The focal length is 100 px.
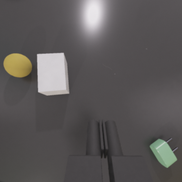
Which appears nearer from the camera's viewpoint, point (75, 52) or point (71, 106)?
point (71, 106)

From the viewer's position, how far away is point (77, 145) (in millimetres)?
179

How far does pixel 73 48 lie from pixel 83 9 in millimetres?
100

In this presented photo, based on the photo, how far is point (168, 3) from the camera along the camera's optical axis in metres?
0.258

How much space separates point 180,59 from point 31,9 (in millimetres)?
350

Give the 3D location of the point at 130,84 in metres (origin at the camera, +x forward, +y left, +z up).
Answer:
(0.210, -0.083, 0.014)

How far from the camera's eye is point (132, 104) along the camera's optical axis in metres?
0.202

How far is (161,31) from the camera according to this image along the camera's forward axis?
0.241m

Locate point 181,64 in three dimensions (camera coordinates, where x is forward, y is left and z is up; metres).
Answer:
(0.230, -0.206, 0.060)

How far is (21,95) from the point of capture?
0.186 m

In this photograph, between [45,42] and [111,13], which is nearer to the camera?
[45,42]

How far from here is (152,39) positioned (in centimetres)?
23.4

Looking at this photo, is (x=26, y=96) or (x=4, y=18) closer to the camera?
(x=26, y=96)

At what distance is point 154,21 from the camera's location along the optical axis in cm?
24.4

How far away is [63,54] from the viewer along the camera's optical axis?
0.166 meters

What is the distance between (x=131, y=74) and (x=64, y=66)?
0.138 metres

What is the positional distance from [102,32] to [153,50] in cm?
12.3
